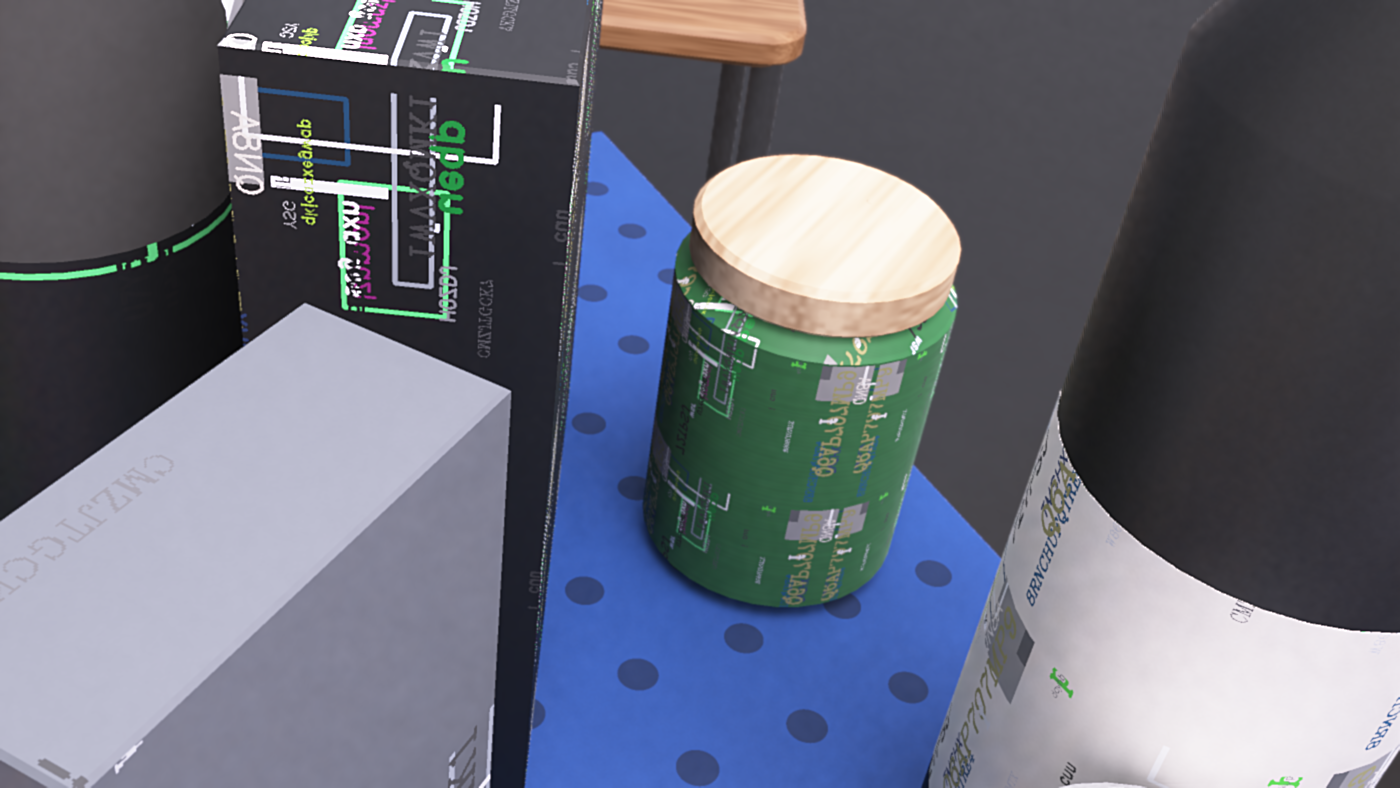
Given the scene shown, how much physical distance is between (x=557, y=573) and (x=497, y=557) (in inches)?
7.99

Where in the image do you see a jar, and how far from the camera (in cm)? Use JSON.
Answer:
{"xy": [796, 376], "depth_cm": 38.8}

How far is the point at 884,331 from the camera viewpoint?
38.6 cm

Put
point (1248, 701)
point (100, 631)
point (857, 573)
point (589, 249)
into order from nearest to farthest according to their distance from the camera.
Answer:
point (100, 631), point (1248, 701), point (857, 573), point (589, 249)

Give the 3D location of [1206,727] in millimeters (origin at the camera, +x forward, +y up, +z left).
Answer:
(268, -62, -94)

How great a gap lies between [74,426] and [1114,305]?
221 millimetres

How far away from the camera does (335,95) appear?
253 mm

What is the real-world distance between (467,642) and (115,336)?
0.381 ft

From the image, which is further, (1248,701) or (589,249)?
(589,249)

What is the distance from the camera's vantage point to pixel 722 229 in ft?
1.290

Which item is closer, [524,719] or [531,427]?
[531,427]

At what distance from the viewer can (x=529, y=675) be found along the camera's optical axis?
0.347 metres

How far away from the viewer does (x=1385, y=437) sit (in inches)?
8.80

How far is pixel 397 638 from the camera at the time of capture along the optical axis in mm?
224

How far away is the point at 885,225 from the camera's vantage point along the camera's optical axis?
0.406 metres

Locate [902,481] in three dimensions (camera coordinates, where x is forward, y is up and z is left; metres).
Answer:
(0.436, -0.026, -0.061)

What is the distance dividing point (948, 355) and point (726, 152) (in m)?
0.351

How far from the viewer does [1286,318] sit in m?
0.222
